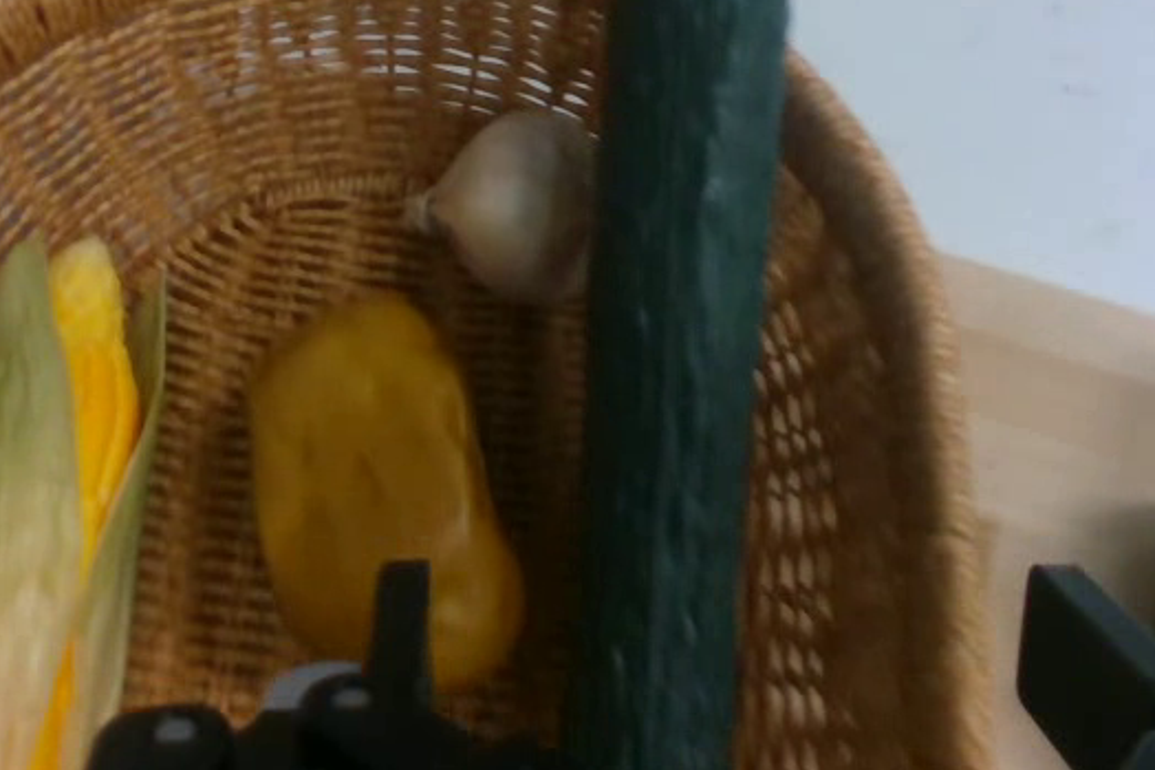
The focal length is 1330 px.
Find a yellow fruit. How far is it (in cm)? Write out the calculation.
Location: (366, 460)
Edges: (260, 539), (484, 471)
Span in the image = √((484 − 260)² + (539 − 471)²) = 234 px
Actual span ≈ 5.2 cm
Distance from the camera = focal length × actual span ÷ span in the image = 1330 × 5.2 ÷ 234 = 29.6 cm
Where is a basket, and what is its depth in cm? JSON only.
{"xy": [221, 82], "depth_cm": 35.9}
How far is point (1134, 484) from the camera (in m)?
0.348
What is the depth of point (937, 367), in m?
0.272
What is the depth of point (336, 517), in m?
0.295
